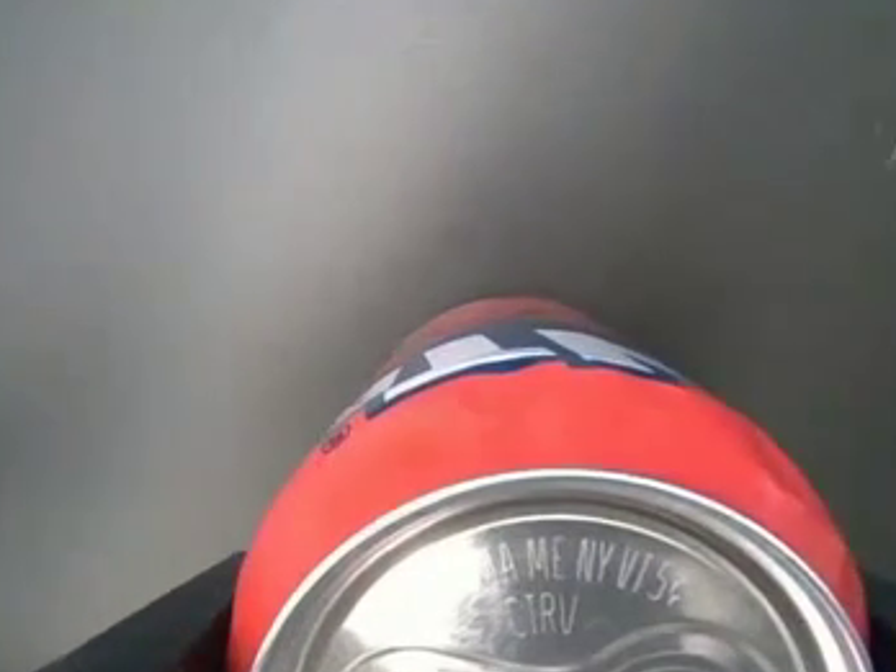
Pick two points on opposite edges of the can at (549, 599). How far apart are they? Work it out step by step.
Physical size ≈ 5.5 cm
Edges: (238, 599), (863, 599)
Size in pixels = 863 - 238 = 625 px
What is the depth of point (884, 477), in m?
0.198
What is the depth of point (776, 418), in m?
0.195
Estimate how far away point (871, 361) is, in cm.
19.1
